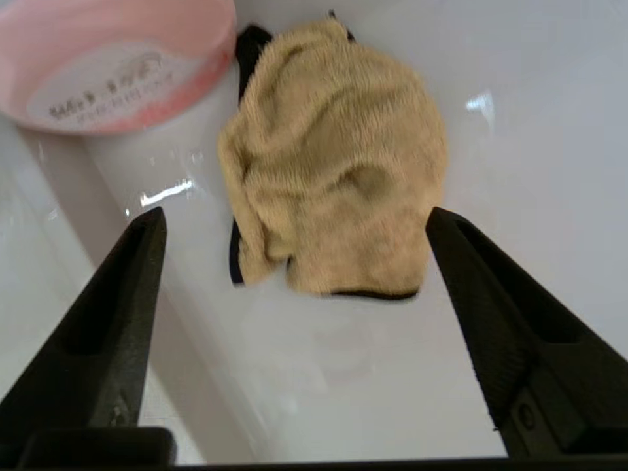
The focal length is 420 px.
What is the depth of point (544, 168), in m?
0.24
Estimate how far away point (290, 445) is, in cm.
28.9
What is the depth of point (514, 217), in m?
0.25
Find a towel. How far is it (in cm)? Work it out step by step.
Position in the image: (320, 197)
Endpoints: (312, 293), (348, 41)
Size in the image = sqrt((348 - 312)^2 + (293 - 41)^2) = 255 px
Actual size ≈ 13.9 cm
Depth = focal length * actual size / size in the image = 420 * 13.9 / 255 = 22.9 cm
